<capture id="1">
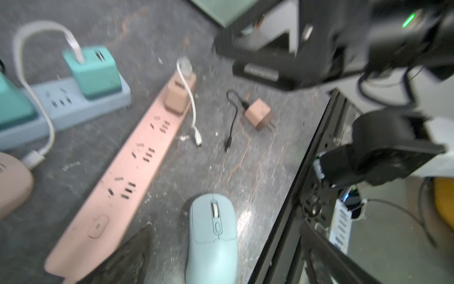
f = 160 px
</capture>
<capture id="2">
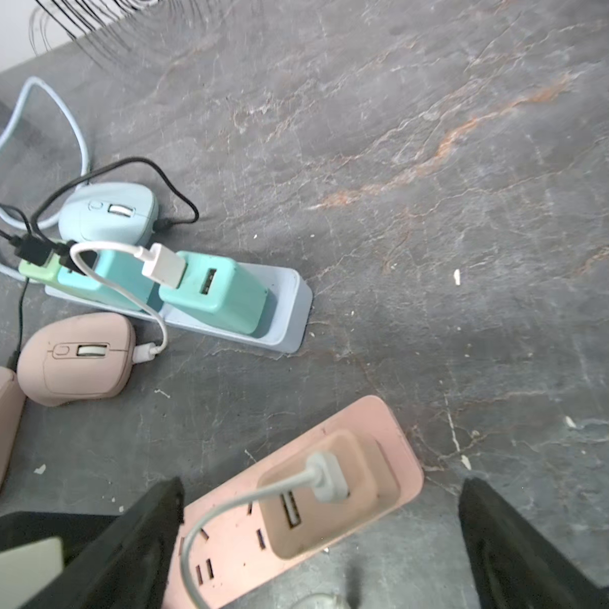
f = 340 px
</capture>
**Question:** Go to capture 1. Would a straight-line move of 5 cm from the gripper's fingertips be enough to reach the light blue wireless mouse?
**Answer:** No.

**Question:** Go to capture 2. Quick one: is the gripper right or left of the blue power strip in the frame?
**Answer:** Right.

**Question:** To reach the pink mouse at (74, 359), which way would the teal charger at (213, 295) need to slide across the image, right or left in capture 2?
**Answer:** Left.

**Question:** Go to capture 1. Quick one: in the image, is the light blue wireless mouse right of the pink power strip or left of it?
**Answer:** Right.

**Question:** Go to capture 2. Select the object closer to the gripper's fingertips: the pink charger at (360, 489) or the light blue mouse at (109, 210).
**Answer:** The pink charger.

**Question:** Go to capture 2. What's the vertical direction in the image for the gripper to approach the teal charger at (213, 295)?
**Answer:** Up.

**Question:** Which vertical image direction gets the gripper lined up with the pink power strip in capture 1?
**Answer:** Down.

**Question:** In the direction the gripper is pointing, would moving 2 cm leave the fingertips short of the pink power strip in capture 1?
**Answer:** Yes.

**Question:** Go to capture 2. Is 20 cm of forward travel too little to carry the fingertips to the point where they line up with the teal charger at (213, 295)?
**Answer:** No.

